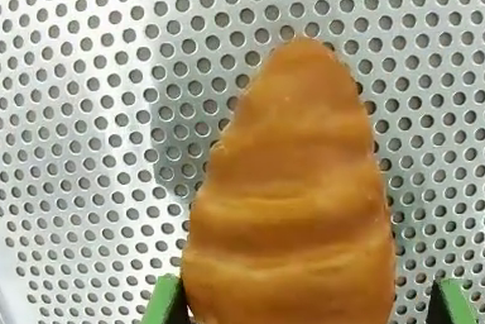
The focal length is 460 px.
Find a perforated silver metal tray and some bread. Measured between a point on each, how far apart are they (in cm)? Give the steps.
Perforated silver metal tray: at (92, 14), depth ≈ 13.8 cm
Bread: at (288, 266), depth ≈ 12.0 cm
Difference across the image ≈ 10.3 cm
Depth difference = 13.8 − 12.0 = 1.8 cm
Total distance = √(difference across the image² + depth difference²) = √(10.3² + 1.8²) = 10.5 cm
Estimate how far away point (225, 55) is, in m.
0.14
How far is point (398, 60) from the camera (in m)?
0.15
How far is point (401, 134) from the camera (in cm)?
15.6
